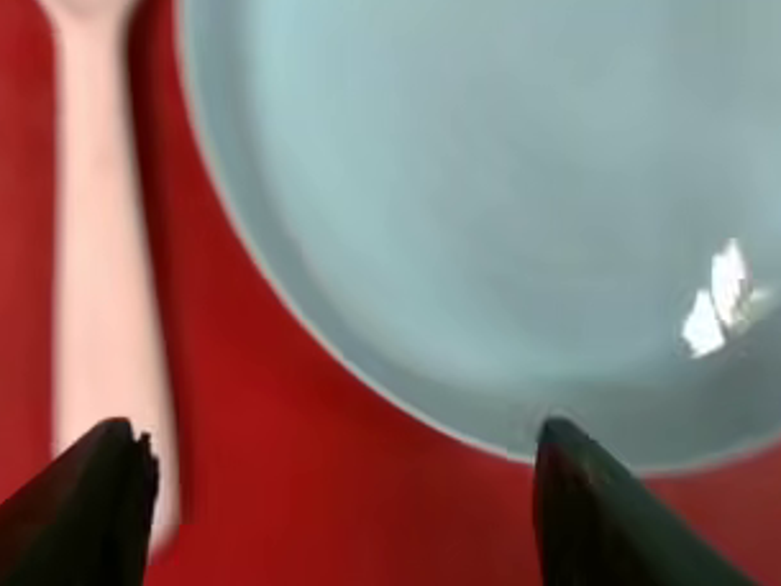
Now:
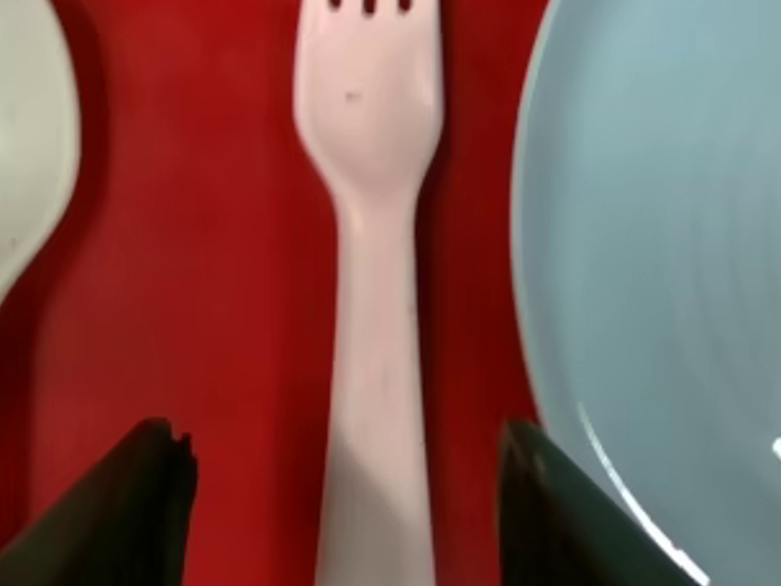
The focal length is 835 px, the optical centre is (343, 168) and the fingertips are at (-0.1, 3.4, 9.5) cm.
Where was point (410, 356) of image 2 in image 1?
[124, 141]
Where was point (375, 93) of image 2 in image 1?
out of view
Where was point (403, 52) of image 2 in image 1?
out of view
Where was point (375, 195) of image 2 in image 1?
[91, 25]
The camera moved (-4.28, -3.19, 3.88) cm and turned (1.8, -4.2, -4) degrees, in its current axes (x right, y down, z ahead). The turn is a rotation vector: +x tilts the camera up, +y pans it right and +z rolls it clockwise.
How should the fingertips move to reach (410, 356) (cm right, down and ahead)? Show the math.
Same point in image 1: (124, 141)
Lens distortion: small
Without the rotation = (124, 141) rotated by (-1.8, 4.2, 4) degrees = (190, 155)
Disparity in x = 190 - 410 = -220 px
Pixels from centre = 190 - 343 = -153 px
Depth = (focal length * move right - pixels from centre * move ahead) / disparity = (835 * (-4.28) - (-153) * 3.88) / (-220) = (-3573.8 - (-593.64)) / (-220) = -2980.16 / (-220) = 13.5 cm
Right of the camera = (x - centre x) * depth / focal length = (410 - 343) * 13.5 / 835 = 1.1 cm
Down from the camera = (y - centre y) * depth / focal length = (356 - 168) * 13.5 / 835 = 3.0 cm
Offset = (right, down, depth) - fingertips = (1.1, 3.0, 13.5) - (-0.1, 3.4, 9.5) = (1.2, -0.4, 4.0) cm
Would closing now pinch that exact spot? no
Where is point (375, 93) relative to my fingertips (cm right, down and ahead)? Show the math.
Same point in image 1: out of view, so can't triangulate
Depth ≈ 13.9 cm
Right of the camera = (x - centre x) * depth / focal length = (375 - 343) * 13.9 / 835 = 0.5 cm
Down from the camera = (y - centre y) * depth / focal length = (93 - 168) * 13.9 / 835 = -1.2 cm
Offset = (right, down, depth) - fingertips = (0.5, -1.2, 13.9) - (-0.1, 3.4, 9.5) = (0.6, -4.6, 4.4) cm
Would closing now pinch that exact spot? no
